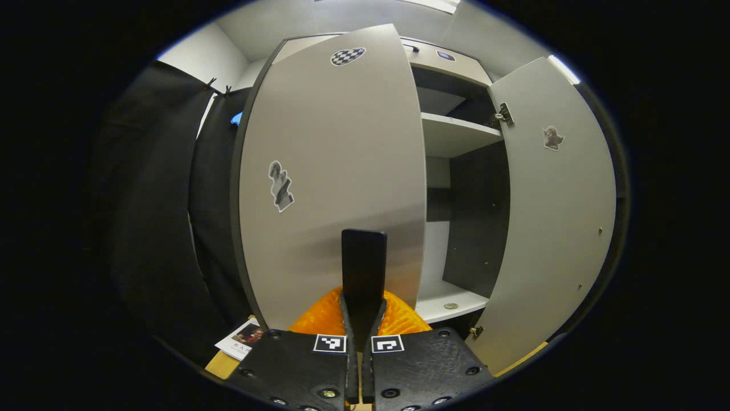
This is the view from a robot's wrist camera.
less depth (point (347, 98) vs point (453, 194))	Point (347, 98).
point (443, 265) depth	534mm.
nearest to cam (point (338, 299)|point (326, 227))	Point (338, 299).
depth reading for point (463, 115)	378mm.
